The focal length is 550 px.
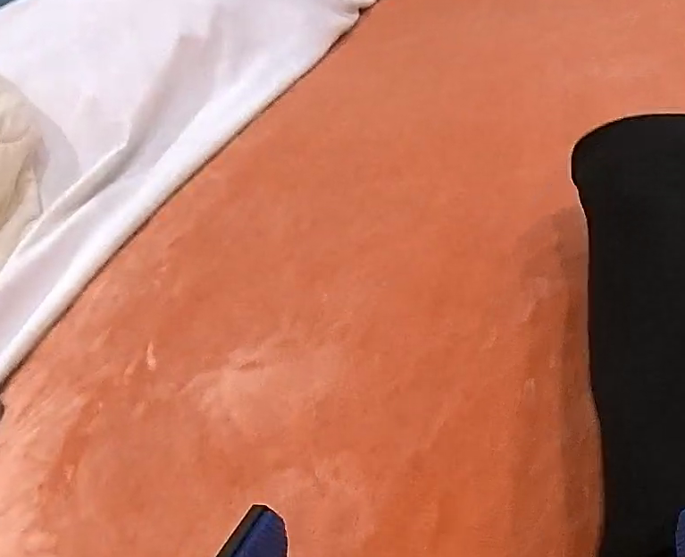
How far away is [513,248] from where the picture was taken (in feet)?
1.032

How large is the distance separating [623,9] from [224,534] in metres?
0.892

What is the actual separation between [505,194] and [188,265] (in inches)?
10.53

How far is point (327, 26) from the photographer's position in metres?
1.022

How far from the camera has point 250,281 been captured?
400mm

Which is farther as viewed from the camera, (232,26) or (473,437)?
(232,26)

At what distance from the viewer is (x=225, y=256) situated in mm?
453

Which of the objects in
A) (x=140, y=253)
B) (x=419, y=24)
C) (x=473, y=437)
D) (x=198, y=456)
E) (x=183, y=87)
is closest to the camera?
(x=473, y=437)

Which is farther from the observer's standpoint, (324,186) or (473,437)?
(324,186)

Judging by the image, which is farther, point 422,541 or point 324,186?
point 324,186

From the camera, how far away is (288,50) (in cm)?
89.6

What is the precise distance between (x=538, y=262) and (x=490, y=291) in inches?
1.37

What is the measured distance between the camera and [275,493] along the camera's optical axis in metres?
0.235

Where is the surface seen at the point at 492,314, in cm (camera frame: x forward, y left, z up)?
(27.7, -7.7, -1.8)

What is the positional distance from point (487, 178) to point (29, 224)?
0.496m

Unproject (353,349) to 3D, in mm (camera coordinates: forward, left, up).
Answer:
(295, -6, -37)

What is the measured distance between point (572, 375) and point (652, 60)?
0.470m

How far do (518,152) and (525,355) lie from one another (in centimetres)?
22.4

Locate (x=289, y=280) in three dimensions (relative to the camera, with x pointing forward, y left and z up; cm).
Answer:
(37.9, 3.6, -0.1)

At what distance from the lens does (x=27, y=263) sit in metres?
0.514

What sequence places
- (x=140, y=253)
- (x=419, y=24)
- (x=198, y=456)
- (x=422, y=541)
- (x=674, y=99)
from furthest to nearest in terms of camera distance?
(x=419, y=24)
(x=140, y=253)
(x=674, y=99)
(x=198, y=456)
(x=422, y=541)

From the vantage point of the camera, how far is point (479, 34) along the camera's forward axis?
77.8cm

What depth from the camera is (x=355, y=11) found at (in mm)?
1249
